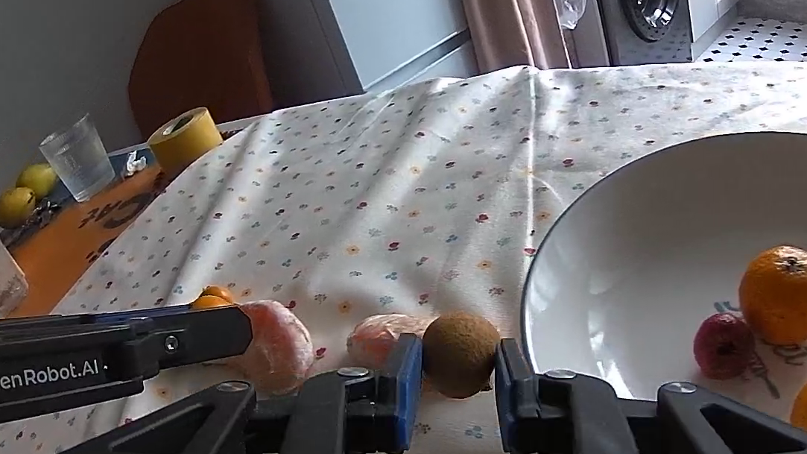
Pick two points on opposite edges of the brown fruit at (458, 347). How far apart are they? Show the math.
Real span: about 2.2 cm
Edges: (447, 396), (467, 313)
Apparent span = sqrt((467 - 447)^2 + (396 - 313)^2) = 85 px
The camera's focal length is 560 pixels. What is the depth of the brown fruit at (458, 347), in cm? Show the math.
Distance = focal length * real span / apparent span = 560 * 2.2 / 85 = 14.5 cm
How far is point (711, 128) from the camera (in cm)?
34.8
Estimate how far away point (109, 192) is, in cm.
61.8
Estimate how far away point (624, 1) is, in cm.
161.1
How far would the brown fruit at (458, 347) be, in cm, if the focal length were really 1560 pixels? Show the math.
Distance = focal length * real span / apparent span = 1560 * 2.2 / 85 = 40.4 cm
